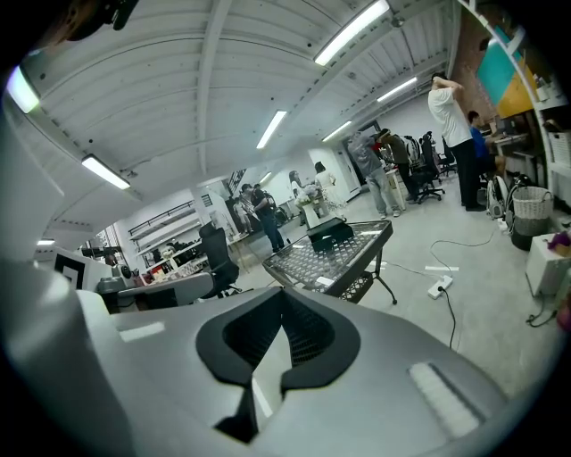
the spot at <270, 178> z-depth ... 544.5 cm.
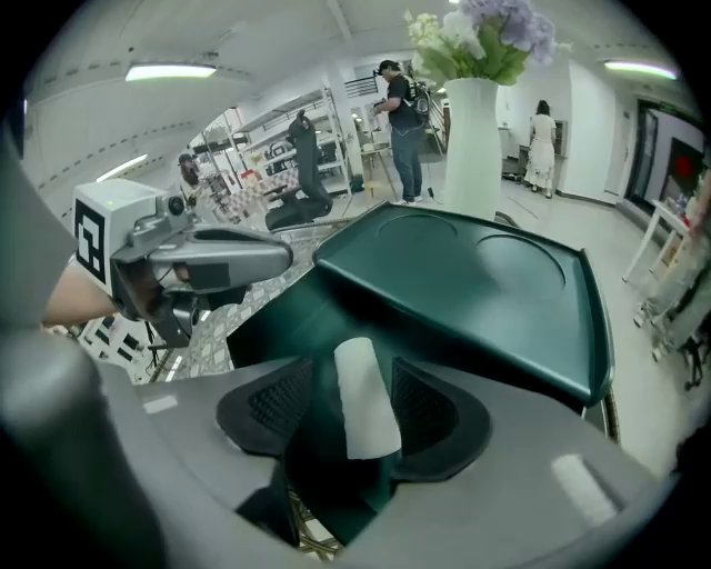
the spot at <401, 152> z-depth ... 150.8 cm.
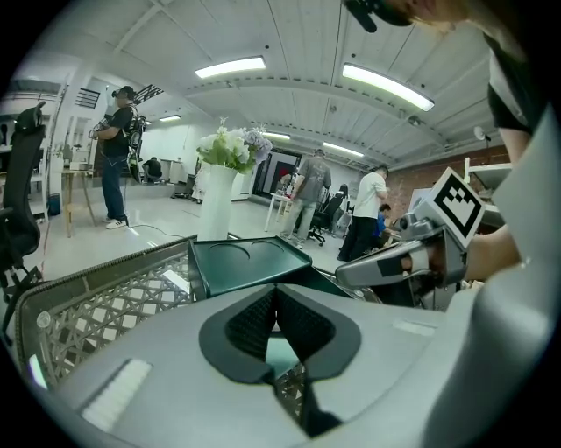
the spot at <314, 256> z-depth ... 207.6 cm.
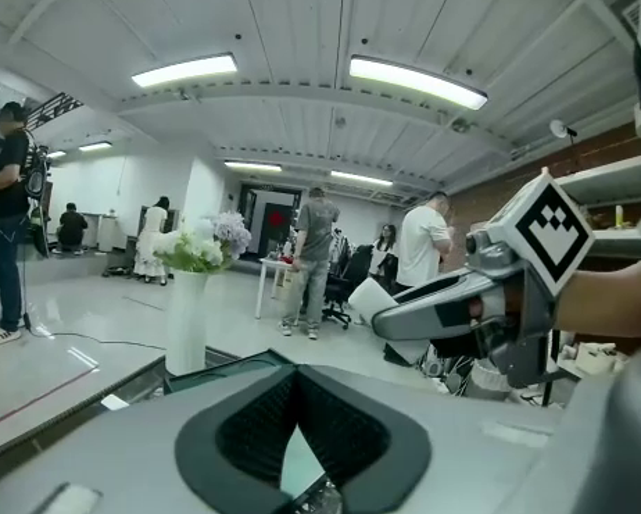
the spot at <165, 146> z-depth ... 321.0 cm.
